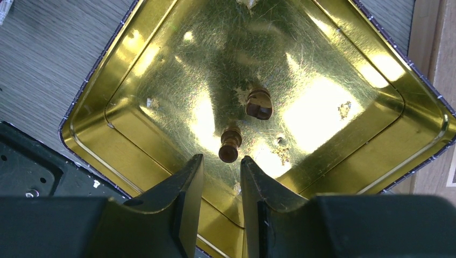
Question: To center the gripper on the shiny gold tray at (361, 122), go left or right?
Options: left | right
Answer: right

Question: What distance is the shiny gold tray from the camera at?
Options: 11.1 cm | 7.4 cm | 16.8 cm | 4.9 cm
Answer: 16.8 cm

